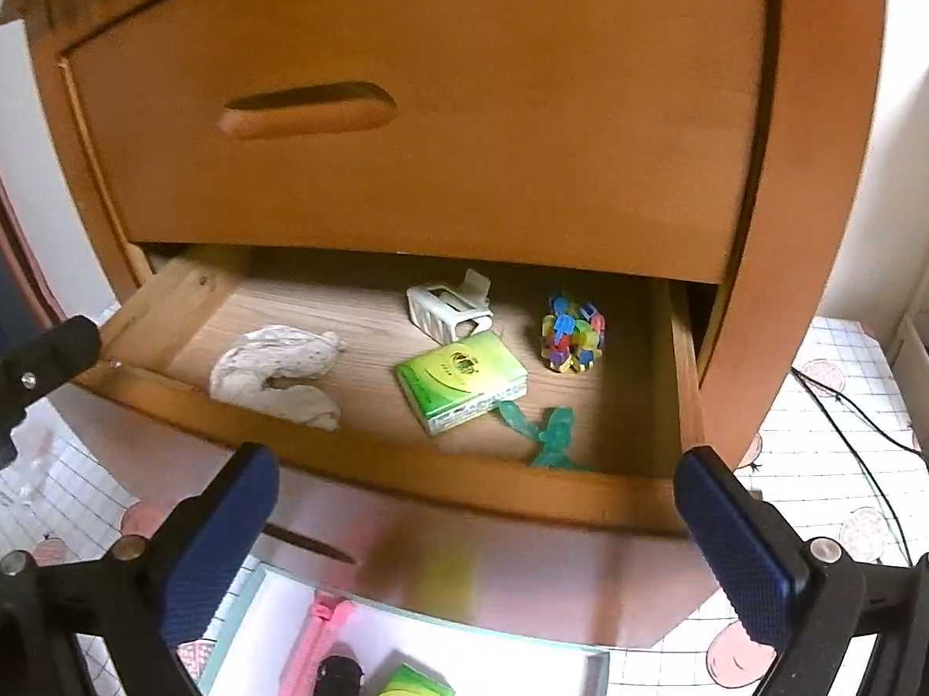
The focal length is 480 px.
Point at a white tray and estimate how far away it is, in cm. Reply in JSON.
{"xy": [527, 669], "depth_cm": 28.1}
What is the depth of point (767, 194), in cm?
15.3
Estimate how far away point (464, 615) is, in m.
0.200
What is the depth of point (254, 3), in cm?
16.0
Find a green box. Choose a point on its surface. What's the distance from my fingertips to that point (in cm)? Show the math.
Where the fingertips would meet: at (476, 437), depth ≈ 12.9 cm
Green box: at (464, 380), depth ≈ 26.4 cm
Forward = object depth - fingertip depth = 26.4 - 12.9 = 13.5 cm
Right of the fingertips ≈ -0.6 cm
Down from the fingertips ≈ 0.5 cm
Total distance = √(forward² + right² + down²) = √(13.5² + (-0.6)² + 0.5²) = 13.5 cm
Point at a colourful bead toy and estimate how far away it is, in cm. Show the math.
Pixel: (573, 338)
Opposite edges: (566, 373), (577, 301)
Span in pixels = √((577 - 566)² + (373 - 301)²) = 73 px
Physical span ≈ 4.4 cm
Depth = focal length · physical span / span in pixels = 480 · 4.4 / 73 = 28.9 cm
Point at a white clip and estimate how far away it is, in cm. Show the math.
Pixel: (449, 310)
Opposite edges: (411, 321), (488, 298)
Span in pixels = √((488 - 411)² + (321 - 298)²) = 80 px
Physical span ≈ 5.5 cm
Depth = focal length · physical span / span in pixels = 480 · 5.5 / 80 = 33.0 cm
